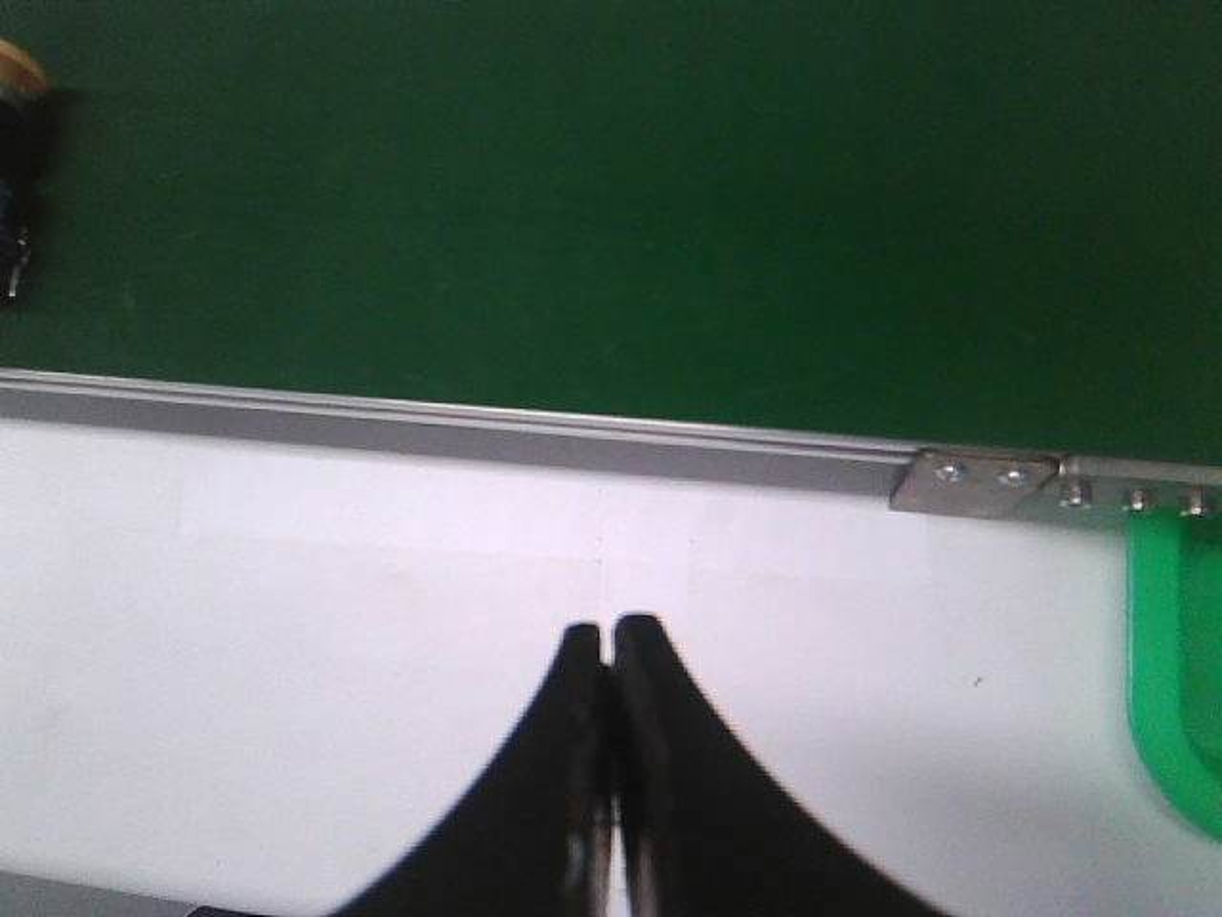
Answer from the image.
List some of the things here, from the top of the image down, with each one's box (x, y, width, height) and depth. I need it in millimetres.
dark green board: [0, 0, 1222, 464], 256 mm
green plastic tray: [1130, 512, 92, 327], 263 mm

